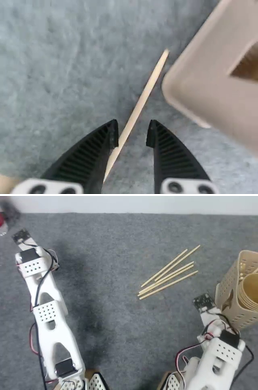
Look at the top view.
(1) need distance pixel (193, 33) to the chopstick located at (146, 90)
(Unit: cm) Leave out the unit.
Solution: 5.9
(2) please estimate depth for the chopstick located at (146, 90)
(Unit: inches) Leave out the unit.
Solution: 6.0
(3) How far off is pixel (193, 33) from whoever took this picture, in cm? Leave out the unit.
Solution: 14.7
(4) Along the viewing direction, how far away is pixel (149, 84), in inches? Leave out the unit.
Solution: 6.0
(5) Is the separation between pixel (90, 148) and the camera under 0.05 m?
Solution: No.
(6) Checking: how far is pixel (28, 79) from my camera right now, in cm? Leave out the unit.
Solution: 13.2
